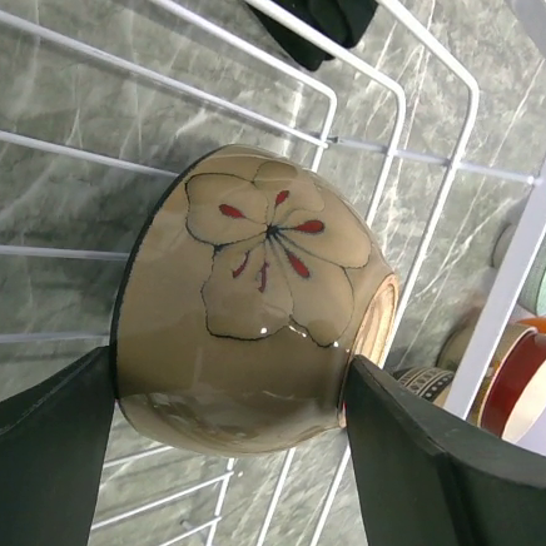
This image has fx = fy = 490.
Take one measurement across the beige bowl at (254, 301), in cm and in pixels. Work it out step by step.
Actual size ≈ 9.4 cm
Edge pixels: (197, 451), (312, 172)
Apparent size = √((312 - 197)² + (451 - 172)²) = 302 px
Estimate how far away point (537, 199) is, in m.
0.181
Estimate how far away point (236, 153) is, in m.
0.155
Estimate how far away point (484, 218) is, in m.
0.442
